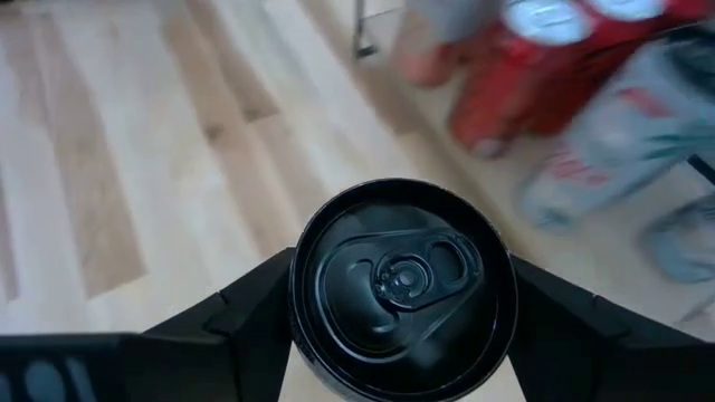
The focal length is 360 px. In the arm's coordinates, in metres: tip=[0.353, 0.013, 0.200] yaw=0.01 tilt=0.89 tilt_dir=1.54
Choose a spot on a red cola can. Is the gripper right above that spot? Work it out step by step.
Red cola can: at (530, 42)
Going straight down, the gripper lands at: (396, 264)
Gap right in the picture: about 0.098 m
Gap up in the picture: about 0.165 m
Picture right, in the arm's axes = (cos(yaw), sin(yaw)) = (cos(0.01), sin(0.01)) = (1.000, 0.010)
Picture up, in the arm's axes = (-sin(yaw), cos(yaw)) = (-0.010, 1.000)
Move = gap right * picture right + gap up * picture up = 0.098 * (1.000, 0.010) + 0.165 * (-0.010, 1.000) = (0.096, 0.166) m
New position = tip + move = (0.353, 0.013) + (0.096, 0.166) = (0.449, 0.179) m
Distance to move = sqrt(0.096^2 + 0.166^2) = 0.192 m
Lined up (within 0.02 m)? 0.192 >= 0.02, so no
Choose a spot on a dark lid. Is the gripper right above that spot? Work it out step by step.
Dark lid: at (400, 288)
Going straight down, the gripper lands at: (396, 264)
Gap right in the picture: about -0.002 m
Gap up in the picture: about -0.012 m
Picture right, in the arm's axes = (cos(yaw), sin(yaw)) = (cos(0.01), sin(0.01)) = (1.000, 0.010)
Picture up, in the arm's axes = (-sin(yaw), cos(yaw)) = (-0.010, 1.000)
Move = gap right * picture right + gap up * picture up = -0.002 * (1.000, 0.010) + (-0.012) * (-0.010, 1.000) = (-0.002, -0.012) m
New position = tip + move = (0.353, 0.013) + (-0.002, -0.012) = (0.351, 0.001) m
Distance to move = sqrt((-0.002)^2 + (-0.012)^2) = 0.012 m
Lined up (within 0.02 m)? 0.012 < 0.02, so yes
